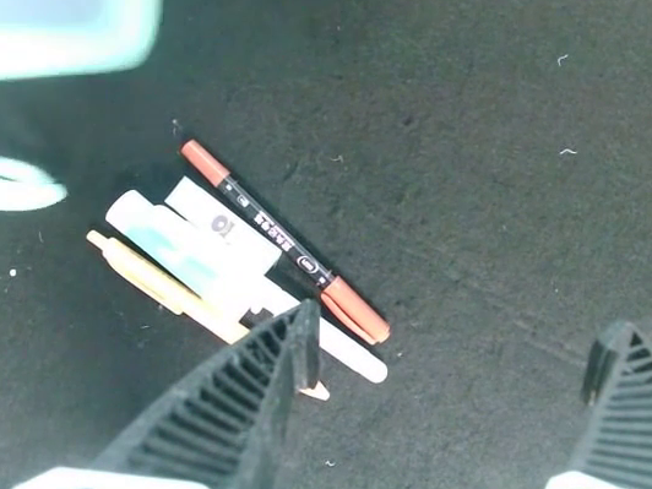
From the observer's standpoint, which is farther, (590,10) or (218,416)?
(590,10)

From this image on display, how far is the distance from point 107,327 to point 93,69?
13.8 centimetres

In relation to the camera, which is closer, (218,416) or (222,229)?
(218,416)

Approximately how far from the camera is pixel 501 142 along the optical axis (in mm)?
311

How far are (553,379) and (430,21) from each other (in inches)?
8.36

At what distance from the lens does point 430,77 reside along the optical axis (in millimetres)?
312

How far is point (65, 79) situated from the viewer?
0.979 ft

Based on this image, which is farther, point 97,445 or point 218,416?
point 97,445

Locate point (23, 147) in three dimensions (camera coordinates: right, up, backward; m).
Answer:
(-0.159, 0.051, -0.296)

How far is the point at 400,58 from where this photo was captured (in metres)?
0.31

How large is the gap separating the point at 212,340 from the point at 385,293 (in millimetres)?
96

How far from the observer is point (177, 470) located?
8.5 cm

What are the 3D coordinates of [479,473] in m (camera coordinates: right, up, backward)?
(0.084, -0.125, -0.306)

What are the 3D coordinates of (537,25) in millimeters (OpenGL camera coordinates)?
(121, 126, -316)

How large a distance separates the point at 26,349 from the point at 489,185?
0.26m

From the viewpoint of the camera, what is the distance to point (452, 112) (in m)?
0.31

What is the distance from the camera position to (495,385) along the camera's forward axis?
1.008ft

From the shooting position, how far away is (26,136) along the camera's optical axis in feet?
0.97

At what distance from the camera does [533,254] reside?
1.017ft

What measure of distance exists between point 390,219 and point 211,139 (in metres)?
0.11

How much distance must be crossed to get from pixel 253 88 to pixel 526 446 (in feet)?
0.81
